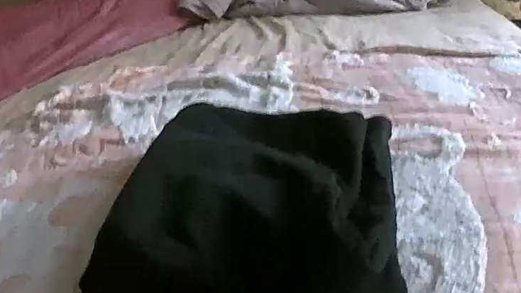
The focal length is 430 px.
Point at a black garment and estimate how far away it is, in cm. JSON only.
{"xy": [242, 218], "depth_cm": 25.6}
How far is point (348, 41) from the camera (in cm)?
78.5
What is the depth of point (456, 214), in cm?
31.8
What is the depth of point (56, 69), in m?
0.876
